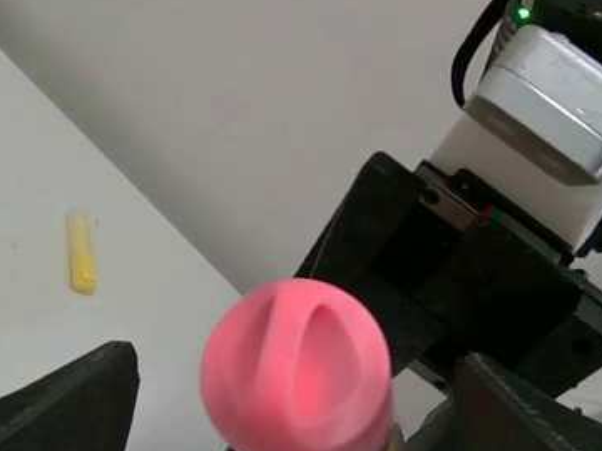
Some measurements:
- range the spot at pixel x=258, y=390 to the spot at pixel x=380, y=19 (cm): 72.6
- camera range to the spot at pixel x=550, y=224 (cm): 22.1
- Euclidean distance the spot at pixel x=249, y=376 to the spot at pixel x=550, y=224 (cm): 13.5
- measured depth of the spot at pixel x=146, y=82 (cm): 89.8
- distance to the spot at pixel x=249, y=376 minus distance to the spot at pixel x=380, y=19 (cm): -66.2
